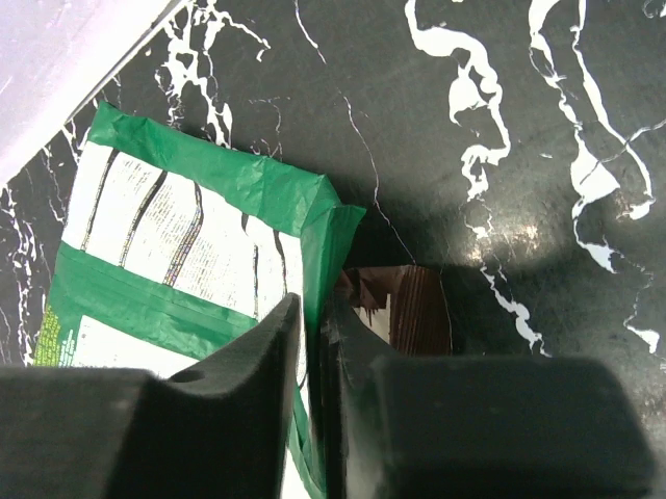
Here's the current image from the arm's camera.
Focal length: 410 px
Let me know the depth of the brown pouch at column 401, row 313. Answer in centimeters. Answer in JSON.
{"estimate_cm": 16.5}

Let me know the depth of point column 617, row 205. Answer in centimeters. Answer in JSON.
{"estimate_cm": 15.1}

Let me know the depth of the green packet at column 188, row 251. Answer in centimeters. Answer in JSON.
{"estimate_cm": 21.8}

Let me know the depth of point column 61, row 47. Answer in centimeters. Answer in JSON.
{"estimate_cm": 28.5}

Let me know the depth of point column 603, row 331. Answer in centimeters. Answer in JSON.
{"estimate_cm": 15.6}

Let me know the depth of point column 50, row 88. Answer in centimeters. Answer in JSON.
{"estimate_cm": 31.4}

